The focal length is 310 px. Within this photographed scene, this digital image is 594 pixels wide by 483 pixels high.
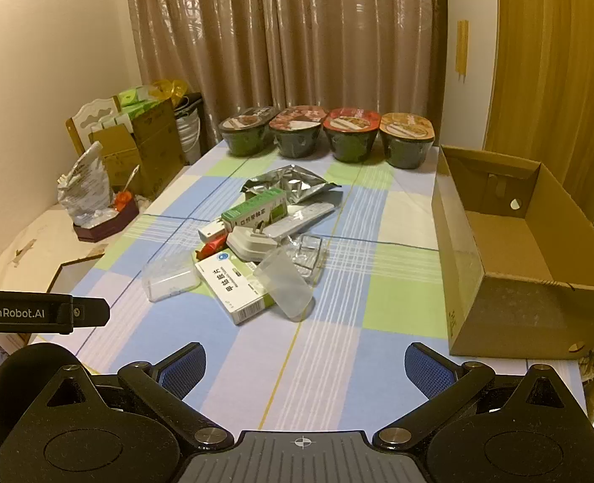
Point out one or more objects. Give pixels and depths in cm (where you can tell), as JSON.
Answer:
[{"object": "silver foil pouch", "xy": [290, 185], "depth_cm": 58.4}, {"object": "open cardboard box", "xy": [526, 255], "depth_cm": 43.7}, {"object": "clear plastic case", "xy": [171, 279]}, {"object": "green box", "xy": [257, 212], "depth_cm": 50.9}, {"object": "white medicine box", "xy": [236, 287], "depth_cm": 40.2}, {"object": "white charger plug", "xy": [255, 243], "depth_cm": 43.8}]

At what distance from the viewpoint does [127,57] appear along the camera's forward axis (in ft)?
5.352

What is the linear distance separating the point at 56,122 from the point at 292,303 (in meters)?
1.799

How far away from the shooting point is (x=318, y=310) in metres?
0.395

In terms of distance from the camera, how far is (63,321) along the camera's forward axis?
0.127 metres

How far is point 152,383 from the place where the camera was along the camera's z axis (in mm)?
73

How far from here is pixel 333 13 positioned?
1292 millimetres

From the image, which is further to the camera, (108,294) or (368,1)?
(368,1)

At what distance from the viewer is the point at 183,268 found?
1.564 feet

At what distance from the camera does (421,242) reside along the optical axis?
0.485 m

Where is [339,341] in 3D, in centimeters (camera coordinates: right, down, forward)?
(4.9, 11.6, 35.5)

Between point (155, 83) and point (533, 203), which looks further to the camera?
point (155, 83)

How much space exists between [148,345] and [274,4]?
1595 millimetres

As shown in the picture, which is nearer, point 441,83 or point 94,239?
point 94,239

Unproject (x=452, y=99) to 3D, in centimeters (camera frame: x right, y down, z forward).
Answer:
(65.2, -61.6, 113.4)

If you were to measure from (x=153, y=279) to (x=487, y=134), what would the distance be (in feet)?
2.843

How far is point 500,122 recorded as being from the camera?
2.238 feet

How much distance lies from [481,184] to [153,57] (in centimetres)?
199.6
